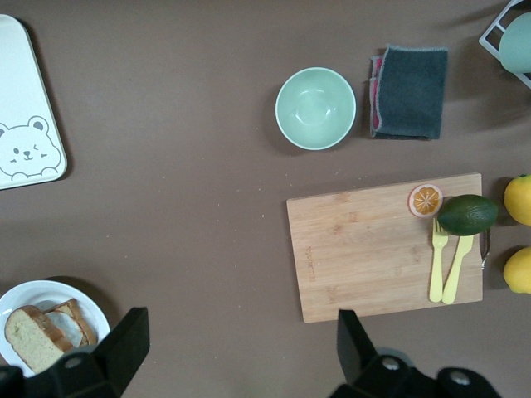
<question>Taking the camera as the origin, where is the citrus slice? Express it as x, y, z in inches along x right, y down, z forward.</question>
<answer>(10.4, 0.0, 21.0)</answer>
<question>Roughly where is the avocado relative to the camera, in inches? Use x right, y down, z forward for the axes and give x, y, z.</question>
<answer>(12.0, 0.8, 19.0)</answer>
